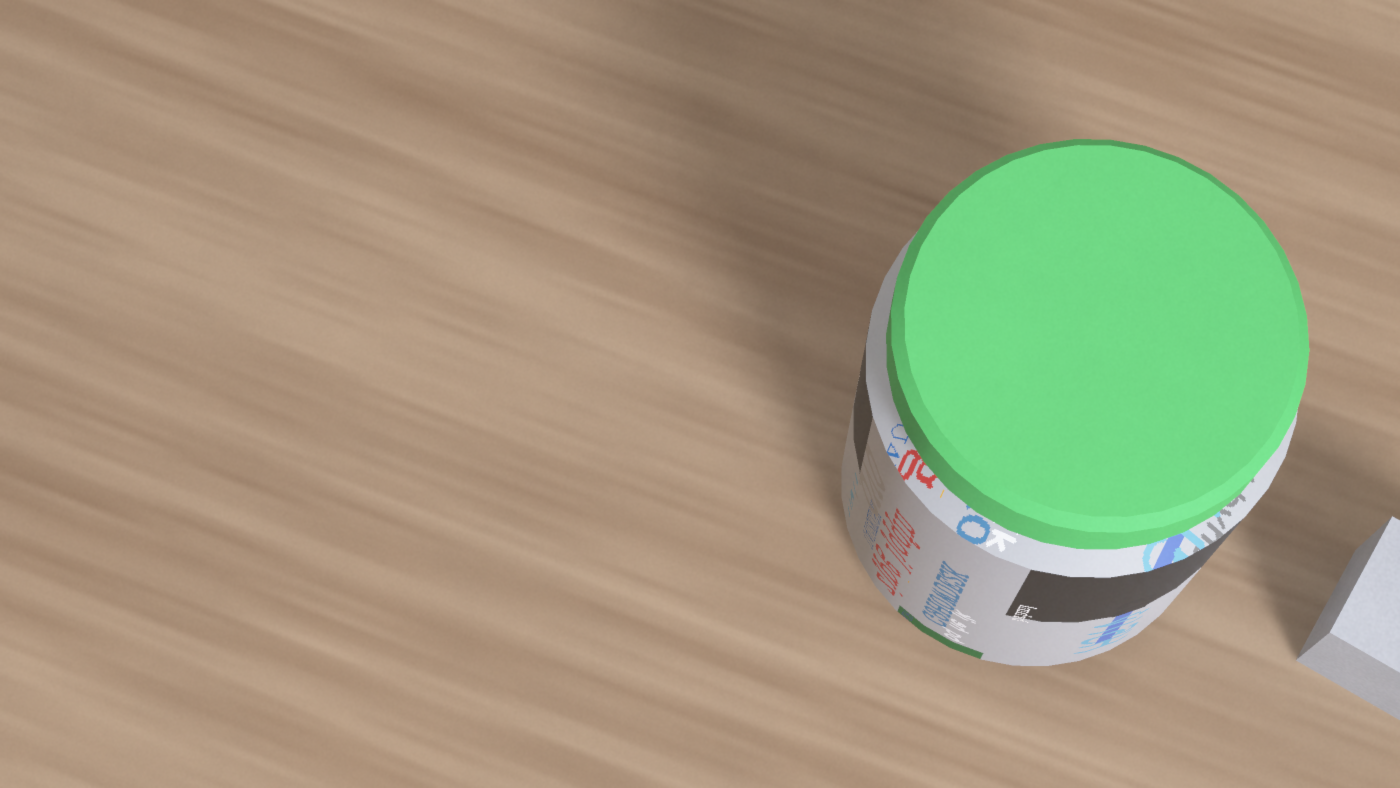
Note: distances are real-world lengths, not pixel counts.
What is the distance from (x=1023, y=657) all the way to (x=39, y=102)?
0.236 meters

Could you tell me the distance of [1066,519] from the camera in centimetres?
36.2

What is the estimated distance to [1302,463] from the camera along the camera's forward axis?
46.8 cm

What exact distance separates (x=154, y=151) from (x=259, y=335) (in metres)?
0.048

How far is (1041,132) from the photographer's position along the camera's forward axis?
490mm

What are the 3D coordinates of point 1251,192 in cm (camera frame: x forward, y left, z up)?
(48.6, -11.5, 4.2)

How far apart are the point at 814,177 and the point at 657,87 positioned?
3.9cm

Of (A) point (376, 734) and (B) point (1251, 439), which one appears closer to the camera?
(B) point (1251, 439)

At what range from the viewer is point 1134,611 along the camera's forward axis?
414mm

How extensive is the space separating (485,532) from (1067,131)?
5.86 inches

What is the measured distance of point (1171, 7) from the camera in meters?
0.499

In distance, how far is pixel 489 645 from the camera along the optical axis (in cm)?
45.7

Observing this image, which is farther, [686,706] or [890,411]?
[686,706]

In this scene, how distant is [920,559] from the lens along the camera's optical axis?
1.344ft

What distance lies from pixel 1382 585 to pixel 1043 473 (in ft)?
0.342

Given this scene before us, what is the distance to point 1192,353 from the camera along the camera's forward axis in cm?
36.9

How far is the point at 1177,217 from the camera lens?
376 mm

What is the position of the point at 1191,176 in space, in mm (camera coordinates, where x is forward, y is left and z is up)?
(379, -80, 35)

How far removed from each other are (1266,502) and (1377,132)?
3.39 inches

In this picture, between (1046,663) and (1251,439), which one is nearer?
(1251,439)

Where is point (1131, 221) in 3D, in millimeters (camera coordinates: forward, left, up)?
(376, -70, 28)
